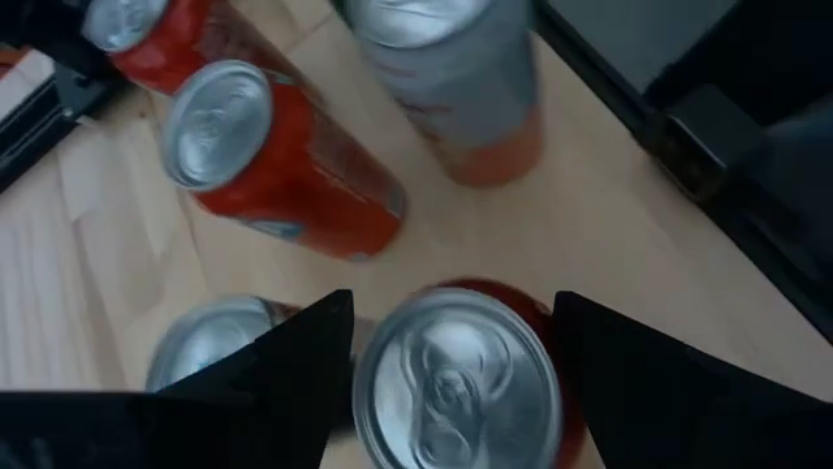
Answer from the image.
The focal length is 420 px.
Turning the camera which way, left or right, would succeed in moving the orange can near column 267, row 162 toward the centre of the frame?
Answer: Left
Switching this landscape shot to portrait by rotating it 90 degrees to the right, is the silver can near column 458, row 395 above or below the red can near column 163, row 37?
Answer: Below
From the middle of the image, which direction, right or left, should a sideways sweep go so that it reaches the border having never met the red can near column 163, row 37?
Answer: Right
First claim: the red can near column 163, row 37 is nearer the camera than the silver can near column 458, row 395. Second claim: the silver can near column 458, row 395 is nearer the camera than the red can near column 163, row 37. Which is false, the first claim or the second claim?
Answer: The first claim
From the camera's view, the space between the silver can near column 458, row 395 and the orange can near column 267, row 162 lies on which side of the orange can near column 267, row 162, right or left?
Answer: Right
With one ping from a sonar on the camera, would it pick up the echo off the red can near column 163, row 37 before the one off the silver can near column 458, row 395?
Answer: No
